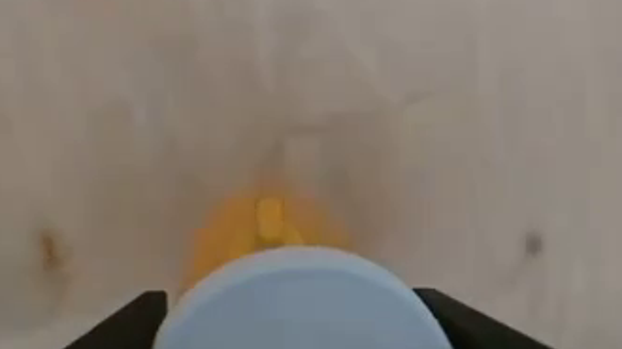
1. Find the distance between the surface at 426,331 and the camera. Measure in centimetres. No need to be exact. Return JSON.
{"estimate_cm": 9}
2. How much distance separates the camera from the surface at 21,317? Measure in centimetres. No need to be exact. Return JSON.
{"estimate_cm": 16}
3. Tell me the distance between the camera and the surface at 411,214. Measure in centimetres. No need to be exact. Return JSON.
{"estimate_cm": 17}
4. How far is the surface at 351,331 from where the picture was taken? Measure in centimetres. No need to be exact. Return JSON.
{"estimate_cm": 8}
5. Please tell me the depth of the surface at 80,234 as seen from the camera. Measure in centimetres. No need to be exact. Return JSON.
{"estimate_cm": 16}
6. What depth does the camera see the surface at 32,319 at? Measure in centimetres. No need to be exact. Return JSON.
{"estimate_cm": 16}
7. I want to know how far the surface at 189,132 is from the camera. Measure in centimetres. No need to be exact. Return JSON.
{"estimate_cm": 16}
